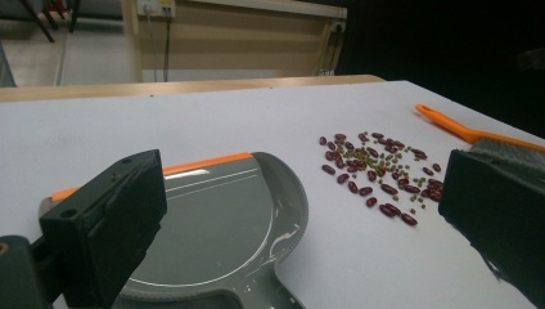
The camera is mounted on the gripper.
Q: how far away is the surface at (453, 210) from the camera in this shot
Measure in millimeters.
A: 86mm
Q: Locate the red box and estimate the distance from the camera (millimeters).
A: not in this picture
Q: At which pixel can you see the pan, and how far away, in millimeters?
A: (219, 225), 218mm
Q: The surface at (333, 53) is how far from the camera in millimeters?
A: 1901mm
